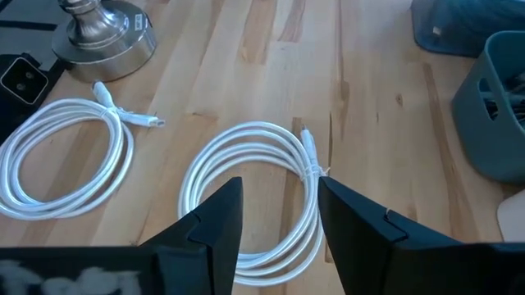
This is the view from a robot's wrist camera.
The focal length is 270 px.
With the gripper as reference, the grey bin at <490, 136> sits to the right.
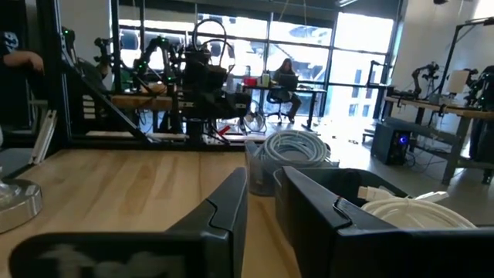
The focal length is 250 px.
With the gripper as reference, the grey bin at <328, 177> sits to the right.
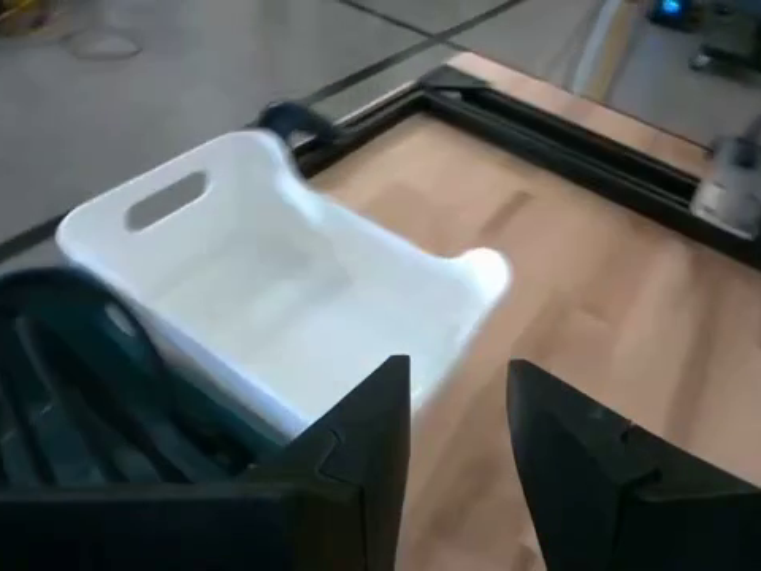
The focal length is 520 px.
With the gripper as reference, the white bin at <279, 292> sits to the left.
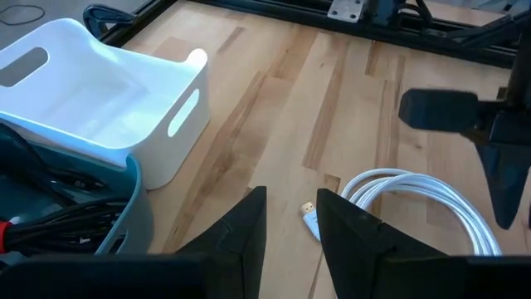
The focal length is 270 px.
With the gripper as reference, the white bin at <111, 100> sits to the left.
